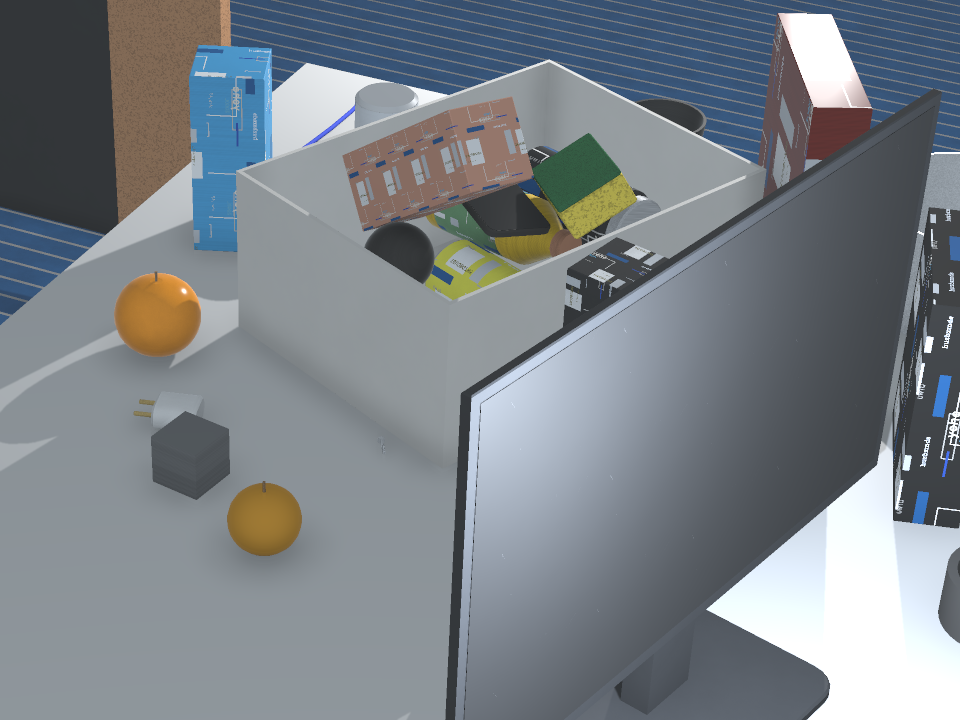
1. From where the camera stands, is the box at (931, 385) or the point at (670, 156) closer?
Of the two, the box at (931, 385) and the point at (670, 156), the one nearest the camera is the box at (931, 385).
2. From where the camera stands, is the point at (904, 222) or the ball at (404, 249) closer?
Of the two, the point at (904, 222) and the ball at (404, 249), the one nearest the camera is the point at (904, 222).
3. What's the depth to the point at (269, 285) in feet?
The point at (269, 285) has a depth from the camera of 6.8 ft.
